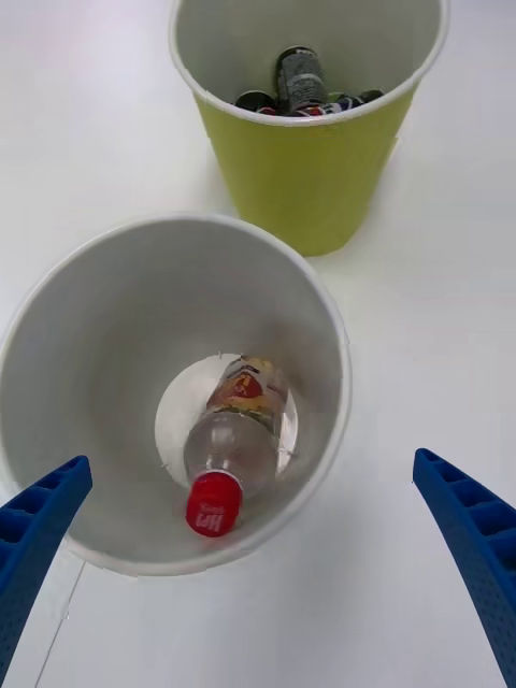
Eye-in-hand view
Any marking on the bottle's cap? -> Yes, there's pale lettering on the red cap.
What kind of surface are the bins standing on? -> They're on a plain white, smooth surface.
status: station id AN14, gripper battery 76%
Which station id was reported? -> The station id is AN14.
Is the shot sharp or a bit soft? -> It's a bit soft, with fine details smeared.
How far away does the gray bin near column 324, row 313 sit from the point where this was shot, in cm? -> 24.6
